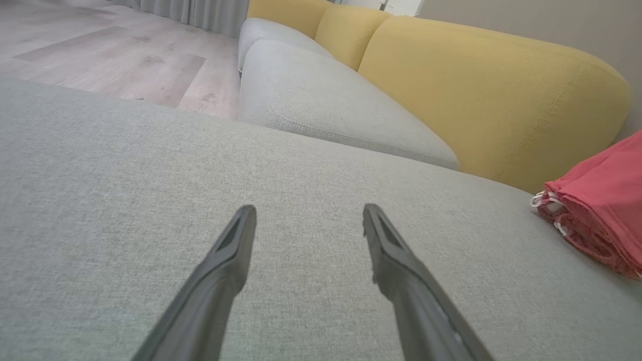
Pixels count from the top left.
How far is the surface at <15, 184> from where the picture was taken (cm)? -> Depth: 15.6 centimetres.
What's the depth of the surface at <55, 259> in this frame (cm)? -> Maybe 12.9 centimetres.
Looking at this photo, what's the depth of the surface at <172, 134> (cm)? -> Somewhere near 27.0 centimetres.
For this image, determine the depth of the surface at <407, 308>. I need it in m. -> Roughly 0.071 metres from the viewpoint.
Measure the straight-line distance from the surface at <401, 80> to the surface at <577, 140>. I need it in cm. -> Roughly 65.1 centimetres in a straight line.
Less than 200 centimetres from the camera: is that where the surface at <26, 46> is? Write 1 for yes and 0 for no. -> 1
